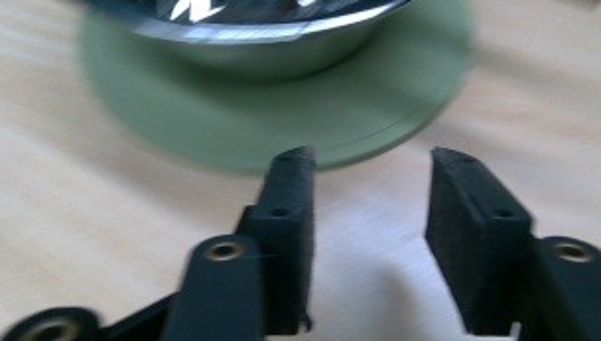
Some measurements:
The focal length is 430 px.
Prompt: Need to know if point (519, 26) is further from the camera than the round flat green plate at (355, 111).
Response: yes

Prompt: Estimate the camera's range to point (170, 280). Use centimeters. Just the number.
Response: 12.6

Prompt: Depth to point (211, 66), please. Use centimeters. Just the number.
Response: 15.1

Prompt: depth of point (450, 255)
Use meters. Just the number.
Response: 0.082

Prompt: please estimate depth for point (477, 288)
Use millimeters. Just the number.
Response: 70

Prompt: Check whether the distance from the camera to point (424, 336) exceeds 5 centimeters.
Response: yes

